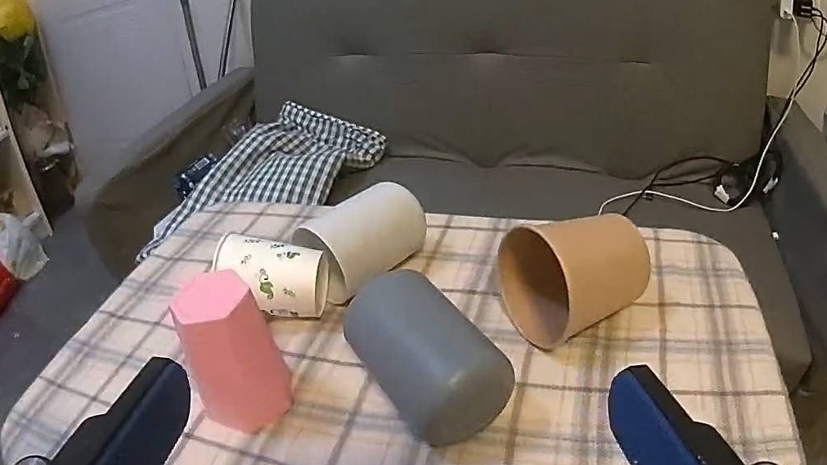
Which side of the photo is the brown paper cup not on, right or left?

left

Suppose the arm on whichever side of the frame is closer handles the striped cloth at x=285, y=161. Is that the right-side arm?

no

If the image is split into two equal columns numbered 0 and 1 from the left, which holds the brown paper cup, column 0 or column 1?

column 1

